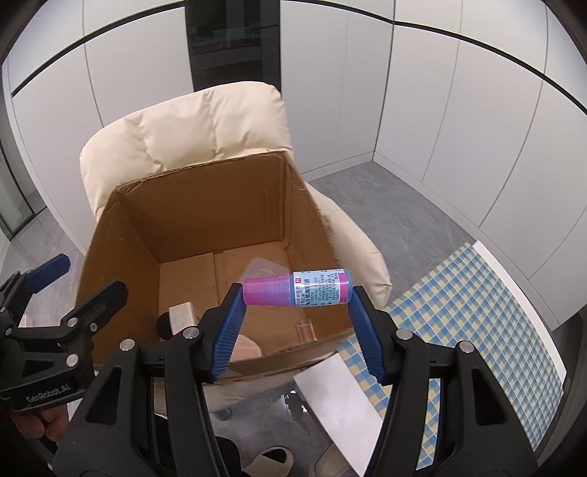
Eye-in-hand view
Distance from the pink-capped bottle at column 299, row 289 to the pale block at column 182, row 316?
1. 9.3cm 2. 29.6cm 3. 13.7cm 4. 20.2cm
2.

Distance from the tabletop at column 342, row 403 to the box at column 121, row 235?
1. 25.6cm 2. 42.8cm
2.

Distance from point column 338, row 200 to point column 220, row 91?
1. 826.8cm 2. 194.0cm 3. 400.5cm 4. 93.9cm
4.

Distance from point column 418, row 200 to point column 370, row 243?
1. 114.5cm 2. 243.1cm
1.

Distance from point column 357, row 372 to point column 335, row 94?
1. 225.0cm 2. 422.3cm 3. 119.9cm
3.

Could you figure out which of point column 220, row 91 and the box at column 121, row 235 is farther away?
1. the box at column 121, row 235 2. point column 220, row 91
2.

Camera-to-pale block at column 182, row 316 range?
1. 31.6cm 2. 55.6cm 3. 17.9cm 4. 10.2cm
1.

